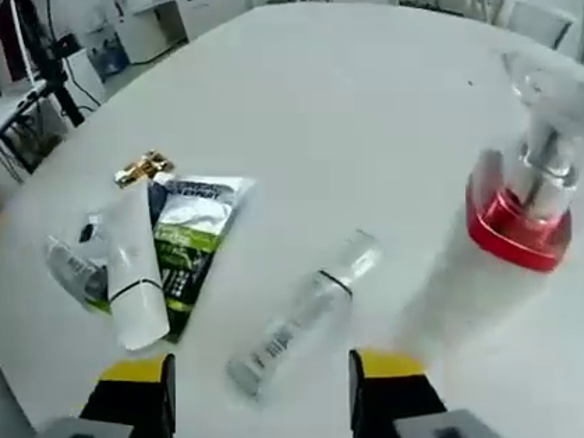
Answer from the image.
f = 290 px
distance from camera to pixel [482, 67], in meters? approximately 0.407 m
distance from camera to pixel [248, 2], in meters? approximately 2.080 m
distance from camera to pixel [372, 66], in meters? approximately 0.418 m
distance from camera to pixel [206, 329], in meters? approximately 0.195 m
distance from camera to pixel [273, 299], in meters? approximately 0.205 m
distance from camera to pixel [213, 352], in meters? approximately 0.184 m
